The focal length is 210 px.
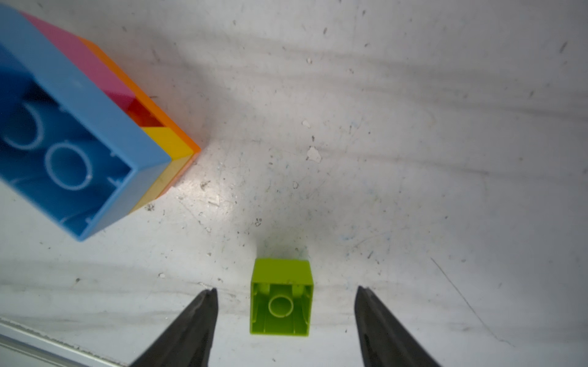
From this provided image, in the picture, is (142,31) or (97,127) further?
(142,31)

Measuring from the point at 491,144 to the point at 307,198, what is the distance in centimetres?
10.2

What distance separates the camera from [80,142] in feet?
0.214

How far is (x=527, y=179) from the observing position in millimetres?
115

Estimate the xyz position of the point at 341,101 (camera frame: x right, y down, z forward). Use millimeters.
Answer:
(28, -39, 104)

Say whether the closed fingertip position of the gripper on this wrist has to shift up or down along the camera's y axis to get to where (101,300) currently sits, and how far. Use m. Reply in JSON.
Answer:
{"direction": "down", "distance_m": 0.019}

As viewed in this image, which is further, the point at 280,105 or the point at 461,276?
the point at 461,276

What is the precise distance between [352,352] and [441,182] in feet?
0.398

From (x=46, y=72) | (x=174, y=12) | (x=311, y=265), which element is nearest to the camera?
(x=46, y=72)

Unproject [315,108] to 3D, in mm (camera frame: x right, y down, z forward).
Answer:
(15, -36, 105)

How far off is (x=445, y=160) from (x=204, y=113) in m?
0.130

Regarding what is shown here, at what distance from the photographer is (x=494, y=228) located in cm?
12.2

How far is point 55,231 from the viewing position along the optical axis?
119mm

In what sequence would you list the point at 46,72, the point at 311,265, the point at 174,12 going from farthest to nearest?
1. the point at 311,265
2. the point at 174,12
3. the point at 46,72

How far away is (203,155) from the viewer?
0.361 feet

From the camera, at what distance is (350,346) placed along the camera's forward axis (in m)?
0.142

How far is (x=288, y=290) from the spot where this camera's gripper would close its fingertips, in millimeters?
16

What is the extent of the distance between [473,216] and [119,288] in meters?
0.218

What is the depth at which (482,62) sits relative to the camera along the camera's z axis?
101mm

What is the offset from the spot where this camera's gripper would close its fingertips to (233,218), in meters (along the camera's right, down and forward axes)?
(-0.031, -0.032, 0.023)

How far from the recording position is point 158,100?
0.338 feet

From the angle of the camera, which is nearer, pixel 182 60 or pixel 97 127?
pixel 97 127

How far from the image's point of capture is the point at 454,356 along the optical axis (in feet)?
0.477

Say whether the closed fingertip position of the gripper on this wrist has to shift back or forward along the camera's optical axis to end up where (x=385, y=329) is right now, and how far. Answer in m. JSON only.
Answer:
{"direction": "back", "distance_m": 0.028}

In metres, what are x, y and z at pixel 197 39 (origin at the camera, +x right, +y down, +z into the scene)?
(-0.042, -0.063, 0.097)

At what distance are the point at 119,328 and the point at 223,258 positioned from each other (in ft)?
0.282

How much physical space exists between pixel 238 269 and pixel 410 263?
0.349 feet
